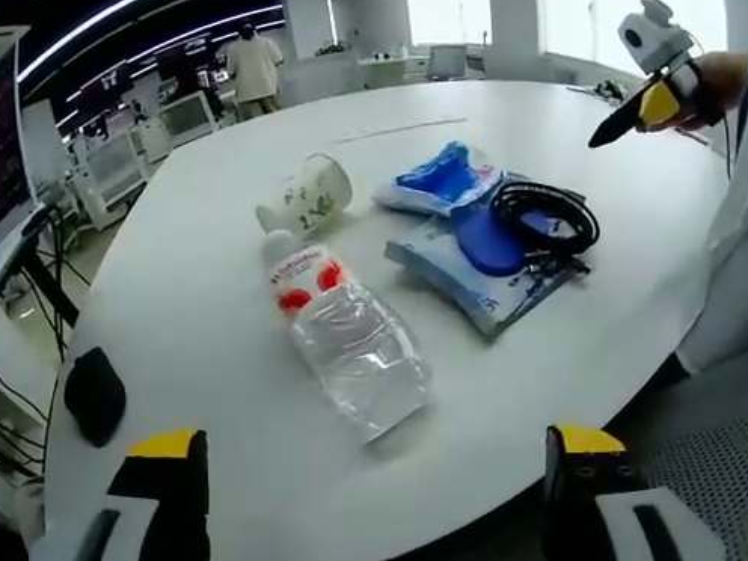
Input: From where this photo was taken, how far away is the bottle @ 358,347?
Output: 16.3cm
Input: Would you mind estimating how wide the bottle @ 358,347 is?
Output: 5.1cm
